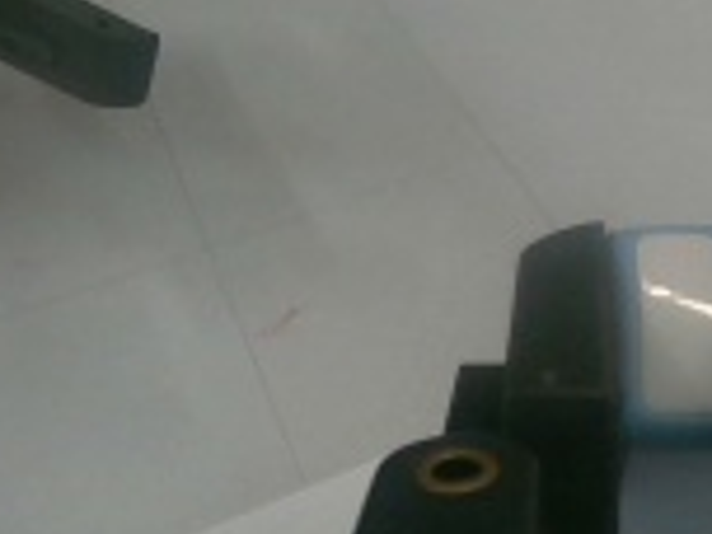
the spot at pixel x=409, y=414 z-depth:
25.6 cm
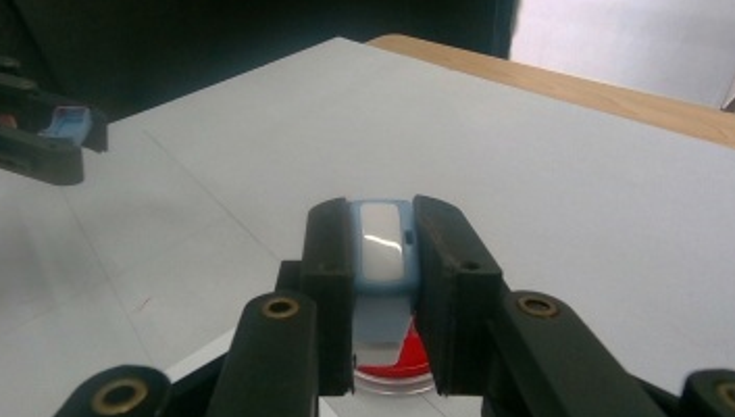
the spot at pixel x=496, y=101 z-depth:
42.9 cm
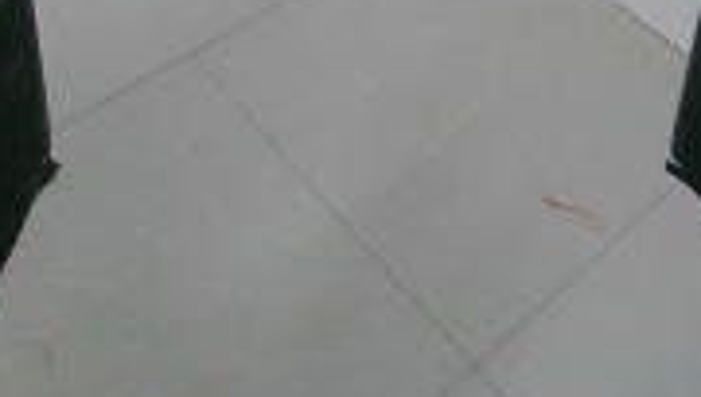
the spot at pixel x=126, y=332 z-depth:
15.9 cm
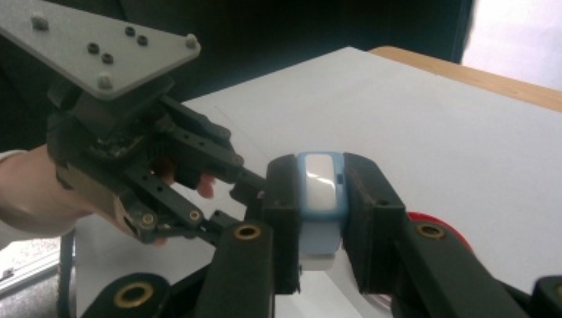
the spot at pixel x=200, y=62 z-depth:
111.4 cm
